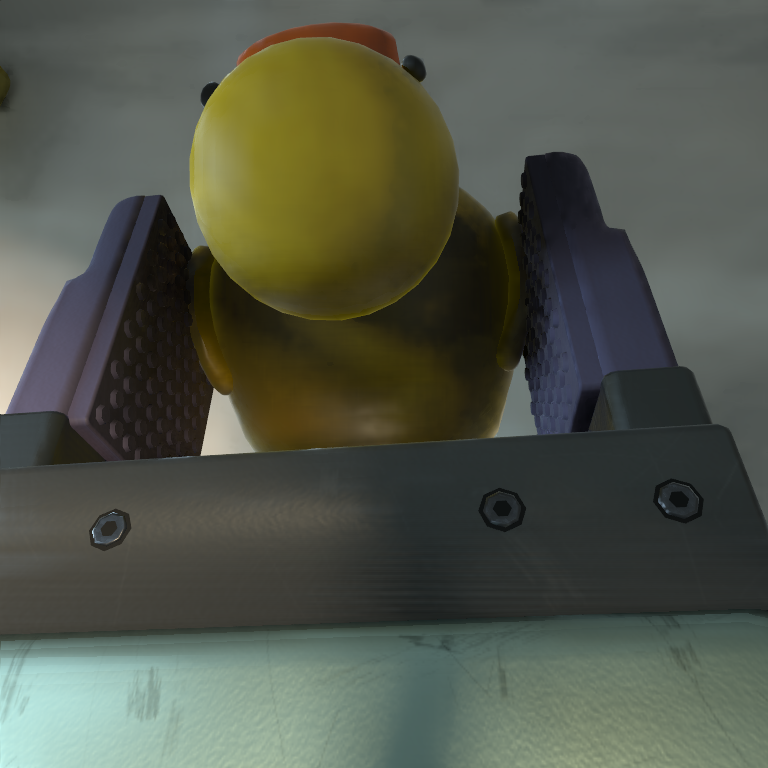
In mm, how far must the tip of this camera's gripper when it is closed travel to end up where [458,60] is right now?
164

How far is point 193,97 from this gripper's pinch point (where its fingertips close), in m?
0.178

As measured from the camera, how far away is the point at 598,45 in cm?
24.3

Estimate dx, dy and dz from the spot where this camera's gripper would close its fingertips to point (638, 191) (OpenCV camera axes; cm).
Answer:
(10.0, -4.3, 9.5)

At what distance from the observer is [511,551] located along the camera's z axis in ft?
0.199

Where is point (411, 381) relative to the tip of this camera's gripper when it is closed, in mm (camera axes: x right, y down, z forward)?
(12, 28, -10)

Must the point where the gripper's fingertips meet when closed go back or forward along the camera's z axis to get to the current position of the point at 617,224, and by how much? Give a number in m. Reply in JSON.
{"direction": "forward", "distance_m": 0.092}

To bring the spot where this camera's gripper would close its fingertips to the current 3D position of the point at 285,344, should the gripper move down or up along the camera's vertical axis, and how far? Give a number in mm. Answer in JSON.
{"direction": "down", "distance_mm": 21}

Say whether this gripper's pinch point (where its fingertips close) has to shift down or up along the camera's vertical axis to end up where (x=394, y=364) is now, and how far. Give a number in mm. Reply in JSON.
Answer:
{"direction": "down", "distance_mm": 25}

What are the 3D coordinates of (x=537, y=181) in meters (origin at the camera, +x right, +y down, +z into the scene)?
(0.027, -0.035, 0.105)

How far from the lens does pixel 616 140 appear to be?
0.753 ft

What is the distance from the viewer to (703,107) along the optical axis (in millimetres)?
229

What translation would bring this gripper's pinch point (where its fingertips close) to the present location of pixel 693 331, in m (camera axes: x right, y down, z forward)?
(0.112, 0.011, 0.078)

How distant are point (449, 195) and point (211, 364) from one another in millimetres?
62

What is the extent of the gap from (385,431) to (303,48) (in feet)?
0.218

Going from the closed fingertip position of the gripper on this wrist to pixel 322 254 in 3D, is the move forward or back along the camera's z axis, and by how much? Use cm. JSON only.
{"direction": "back", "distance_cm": 4.4}

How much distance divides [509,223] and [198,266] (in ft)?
0.209

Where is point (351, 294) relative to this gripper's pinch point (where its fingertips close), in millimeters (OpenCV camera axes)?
(1, 15, -38)

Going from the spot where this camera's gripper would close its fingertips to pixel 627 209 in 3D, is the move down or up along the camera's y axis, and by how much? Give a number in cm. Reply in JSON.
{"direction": "up", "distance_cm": 3.5}

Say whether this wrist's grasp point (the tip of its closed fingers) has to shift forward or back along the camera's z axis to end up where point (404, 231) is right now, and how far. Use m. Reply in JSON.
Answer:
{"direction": "back", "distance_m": 0.043}
